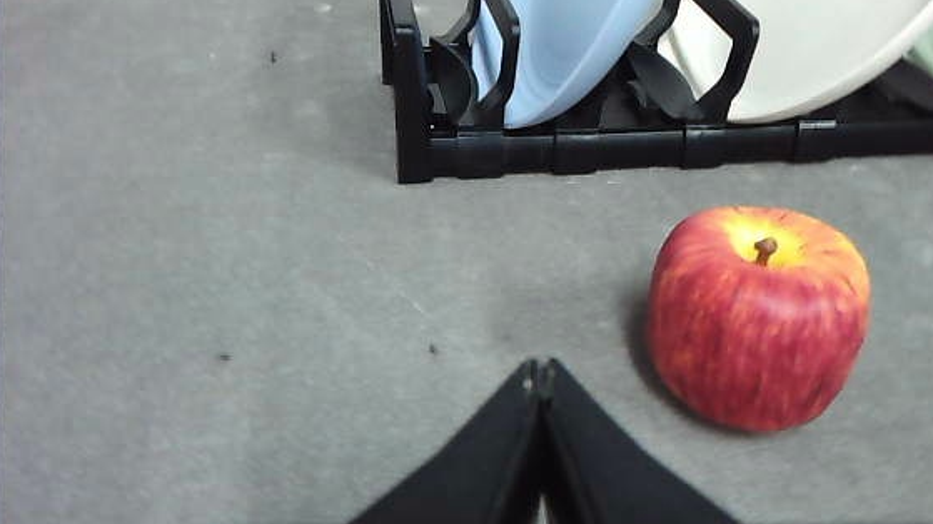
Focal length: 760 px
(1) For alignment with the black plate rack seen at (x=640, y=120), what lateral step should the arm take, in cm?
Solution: right by 5.7 centimetres
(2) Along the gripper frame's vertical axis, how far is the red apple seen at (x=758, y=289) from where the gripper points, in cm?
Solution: down by 2.7 centimetres
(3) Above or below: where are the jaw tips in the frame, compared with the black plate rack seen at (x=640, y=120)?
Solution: below
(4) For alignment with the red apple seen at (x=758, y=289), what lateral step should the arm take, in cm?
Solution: right by 6.7 centimetres
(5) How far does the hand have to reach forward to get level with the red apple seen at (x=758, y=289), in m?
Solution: roughly 0.098 metres
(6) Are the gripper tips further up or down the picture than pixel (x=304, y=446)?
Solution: up
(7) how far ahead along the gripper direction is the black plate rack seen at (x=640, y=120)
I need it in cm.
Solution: roughly 31.4 centimetres
